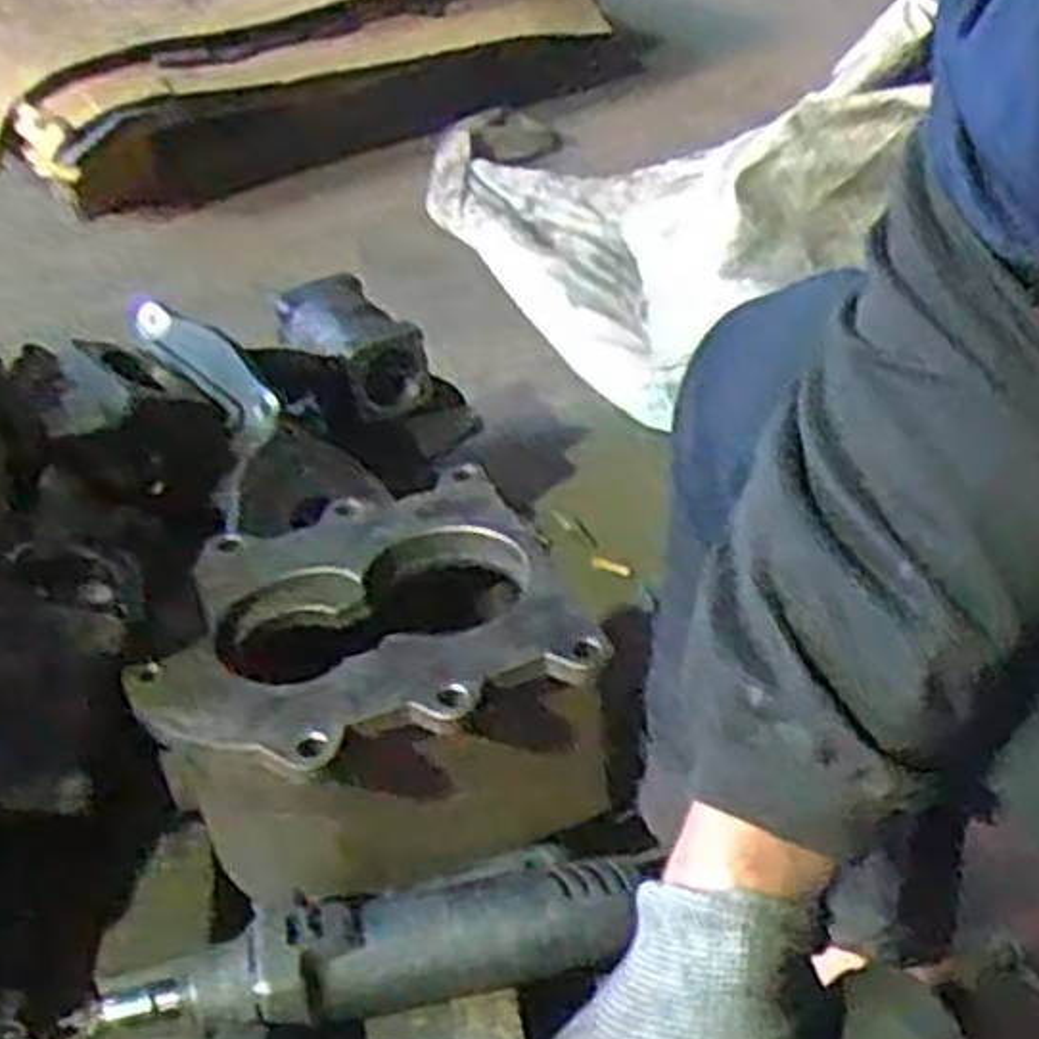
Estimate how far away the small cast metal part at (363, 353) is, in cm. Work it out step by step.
Endpoints: (296, 286), (426, 402)
Actual span ≈ 14.8 cm
Span in pixels = sqrt((426 - 296)^2 + (402 - 286)^2) = 174 px
Focal length ≈ 1280 px
Distance = focal length * actual span / span in pixels = 1280 * 14.8 / 174 = 108.9 cm
